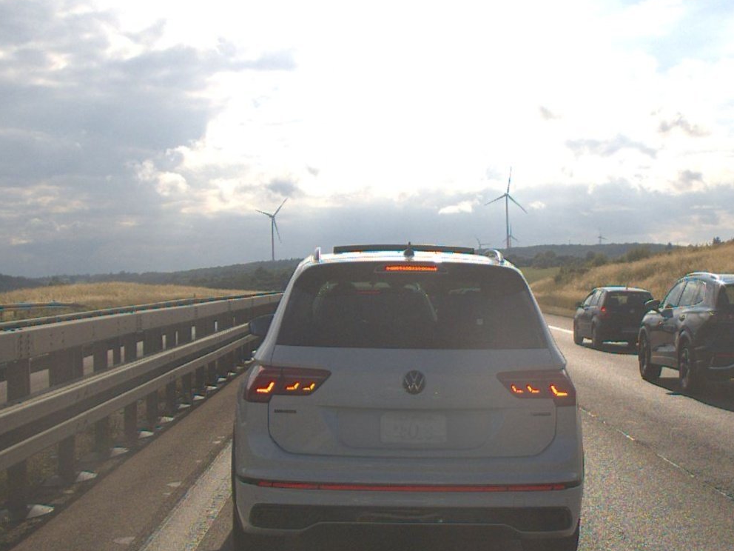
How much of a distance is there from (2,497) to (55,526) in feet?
4.54

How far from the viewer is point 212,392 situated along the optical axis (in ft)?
56.3

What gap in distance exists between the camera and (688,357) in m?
16.7

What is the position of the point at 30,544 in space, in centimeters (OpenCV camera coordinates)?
(-202, 154, 719)

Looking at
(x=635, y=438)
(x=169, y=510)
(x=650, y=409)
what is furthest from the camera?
(x=650, y=409)

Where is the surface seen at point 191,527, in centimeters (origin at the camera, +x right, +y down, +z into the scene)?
(-108, 147, 733)

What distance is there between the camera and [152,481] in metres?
9.23

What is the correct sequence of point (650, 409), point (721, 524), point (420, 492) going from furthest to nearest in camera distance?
point (650, 409), point (721, 524), point (420, 492)

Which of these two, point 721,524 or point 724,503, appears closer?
point 721,524

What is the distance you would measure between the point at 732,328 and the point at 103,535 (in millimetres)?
10810

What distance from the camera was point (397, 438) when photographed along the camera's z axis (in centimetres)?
572

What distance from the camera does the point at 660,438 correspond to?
38.4ft

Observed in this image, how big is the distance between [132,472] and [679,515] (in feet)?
14.6

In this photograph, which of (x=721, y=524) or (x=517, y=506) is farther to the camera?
(x=721, y=524)

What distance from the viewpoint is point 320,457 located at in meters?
5.57

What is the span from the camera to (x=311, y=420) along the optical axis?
18.4 ft

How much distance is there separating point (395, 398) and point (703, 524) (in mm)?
2665

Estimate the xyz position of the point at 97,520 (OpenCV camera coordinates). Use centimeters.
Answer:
(-174, 150, 771)

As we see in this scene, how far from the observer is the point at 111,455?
11.0m

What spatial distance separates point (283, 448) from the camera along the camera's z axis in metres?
5.60

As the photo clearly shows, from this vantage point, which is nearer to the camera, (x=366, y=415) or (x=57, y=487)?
(x=366, y=415)

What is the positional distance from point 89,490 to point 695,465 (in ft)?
16.1

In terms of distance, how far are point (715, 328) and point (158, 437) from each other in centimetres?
784
